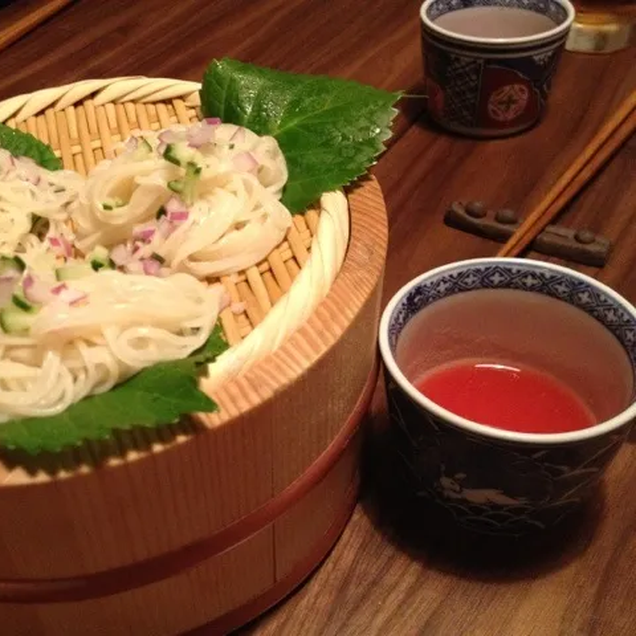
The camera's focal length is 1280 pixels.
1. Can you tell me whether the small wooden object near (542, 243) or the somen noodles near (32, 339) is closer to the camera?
somen noodles
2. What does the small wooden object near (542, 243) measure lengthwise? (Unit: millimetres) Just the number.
76
